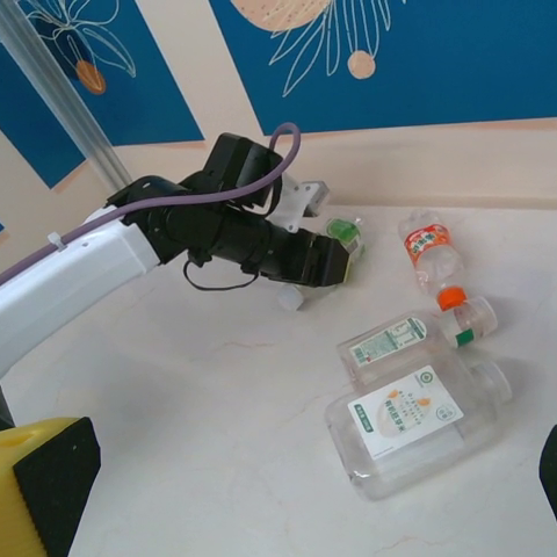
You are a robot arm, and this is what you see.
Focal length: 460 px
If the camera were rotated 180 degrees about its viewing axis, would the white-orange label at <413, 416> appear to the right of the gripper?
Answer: no
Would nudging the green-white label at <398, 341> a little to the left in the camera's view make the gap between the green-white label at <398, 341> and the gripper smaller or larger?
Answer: smaller
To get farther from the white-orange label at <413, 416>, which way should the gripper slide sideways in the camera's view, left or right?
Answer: left
